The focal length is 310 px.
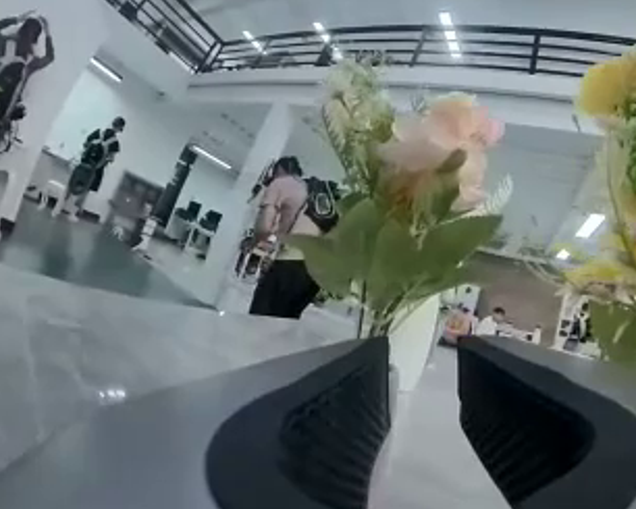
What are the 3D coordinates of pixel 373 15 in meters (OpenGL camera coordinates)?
(0.545, 3.181, -3.427)

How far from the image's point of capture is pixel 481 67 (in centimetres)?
229.4

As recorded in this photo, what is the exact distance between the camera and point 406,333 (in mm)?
462

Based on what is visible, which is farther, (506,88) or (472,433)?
(506,88)

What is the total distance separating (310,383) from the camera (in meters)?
0.082

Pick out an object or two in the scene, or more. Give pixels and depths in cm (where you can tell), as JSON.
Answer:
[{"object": "small pale vase", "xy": [416, 339], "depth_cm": 46.4}, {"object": "pink bouquet", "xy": [435, 146]}]

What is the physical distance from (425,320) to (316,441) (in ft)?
1.390

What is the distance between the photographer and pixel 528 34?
2063mm

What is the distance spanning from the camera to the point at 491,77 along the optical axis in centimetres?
210.5

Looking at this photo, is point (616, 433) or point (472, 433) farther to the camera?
point (472, 433)

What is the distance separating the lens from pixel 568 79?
68.62 inches

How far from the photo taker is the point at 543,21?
2.352m

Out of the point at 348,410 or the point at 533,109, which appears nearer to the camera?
the point at 348,410

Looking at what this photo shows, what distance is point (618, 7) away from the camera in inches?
67.21

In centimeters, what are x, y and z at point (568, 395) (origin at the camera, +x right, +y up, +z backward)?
(5.3, -3.6, -5.6)

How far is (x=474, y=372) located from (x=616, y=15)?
176.90 inches

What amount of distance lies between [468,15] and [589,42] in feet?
5.308

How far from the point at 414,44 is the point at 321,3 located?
6.272 feet
